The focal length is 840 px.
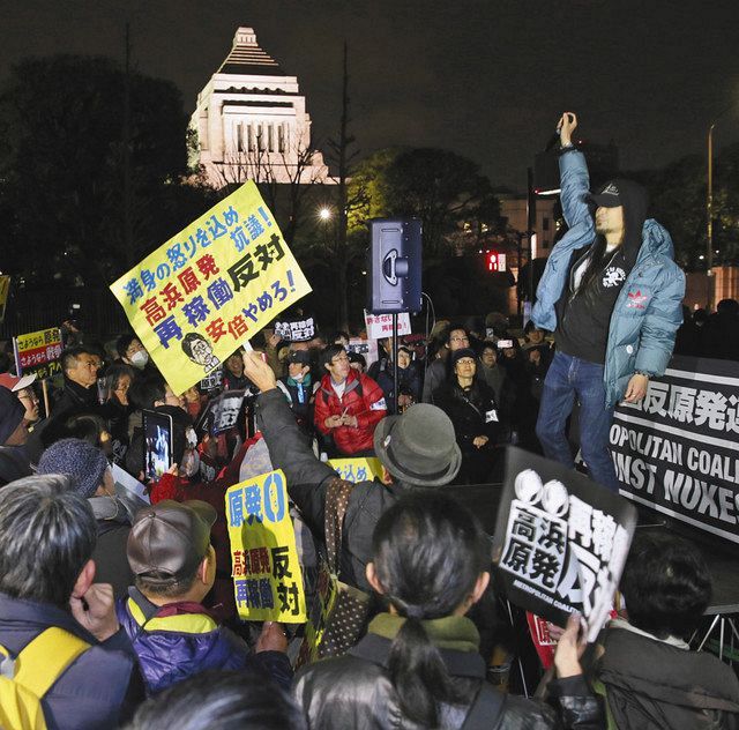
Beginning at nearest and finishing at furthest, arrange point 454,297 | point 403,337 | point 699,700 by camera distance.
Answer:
point 699,700, point 403,337, point 454,297

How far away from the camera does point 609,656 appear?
2418mm

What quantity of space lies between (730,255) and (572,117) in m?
48.1

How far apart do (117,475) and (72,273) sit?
1286 inches

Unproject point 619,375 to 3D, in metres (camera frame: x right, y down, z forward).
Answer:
(1.29, 0.06, 4.34)

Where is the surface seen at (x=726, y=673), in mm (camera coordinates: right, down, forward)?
(1004, 868, 2367)

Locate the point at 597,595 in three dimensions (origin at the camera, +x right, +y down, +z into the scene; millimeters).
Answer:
(622, 628, 2299)

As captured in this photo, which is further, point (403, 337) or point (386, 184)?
point (386, 184)

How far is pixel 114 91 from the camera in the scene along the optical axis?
3569 cm

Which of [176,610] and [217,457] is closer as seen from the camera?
[176,610]

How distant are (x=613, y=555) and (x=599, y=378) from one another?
234cm

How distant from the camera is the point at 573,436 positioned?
544 cm

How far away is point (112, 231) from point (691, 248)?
36.0m

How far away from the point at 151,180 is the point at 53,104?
5002mm

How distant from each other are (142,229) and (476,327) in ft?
79.1

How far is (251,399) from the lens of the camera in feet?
24.2

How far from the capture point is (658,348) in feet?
13.9

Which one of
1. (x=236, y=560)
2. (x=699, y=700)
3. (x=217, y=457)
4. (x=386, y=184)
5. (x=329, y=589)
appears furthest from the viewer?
(x=386, y=184)

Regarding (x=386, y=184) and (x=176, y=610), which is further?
(x=386, y=184)

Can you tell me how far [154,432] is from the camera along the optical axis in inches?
226

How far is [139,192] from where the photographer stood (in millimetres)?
37031

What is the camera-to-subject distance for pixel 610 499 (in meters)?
2.32

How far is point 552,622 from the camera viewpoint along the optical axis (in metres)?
2.56
